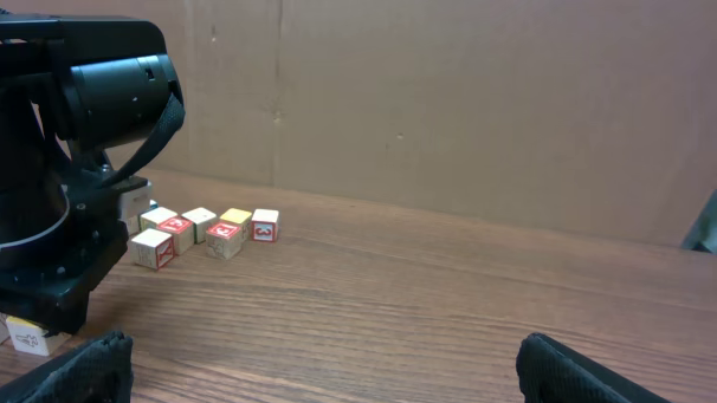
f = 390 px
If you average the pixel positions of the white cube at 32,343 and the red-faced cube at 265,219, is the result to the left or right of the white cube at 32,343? right
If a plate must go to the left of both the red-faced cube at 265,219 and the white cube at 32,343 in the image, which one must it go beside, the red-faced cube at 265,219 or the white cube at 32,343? the white cube
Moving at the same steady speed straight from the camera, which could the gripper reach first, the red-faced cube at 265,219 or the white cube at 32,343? the white cube
